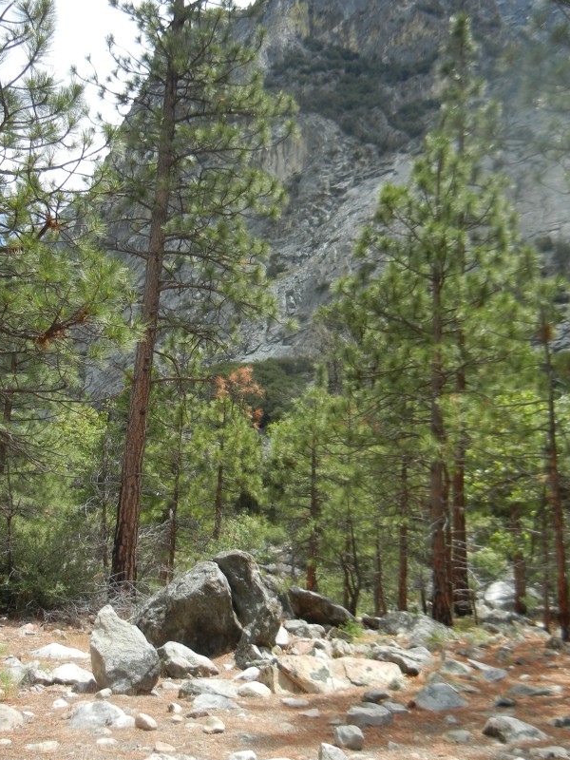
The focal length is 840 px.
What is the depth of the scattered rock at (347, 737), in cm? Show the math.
Opposite edges: (334, 737), (364, 737)
Actual size ≈ 21.8 cm
Apparent size = 364 - 334 = 30 px
Distance from the camera = focal length × actual size / apparent size = 840 × 21.8 / 30 = 610.4 cm
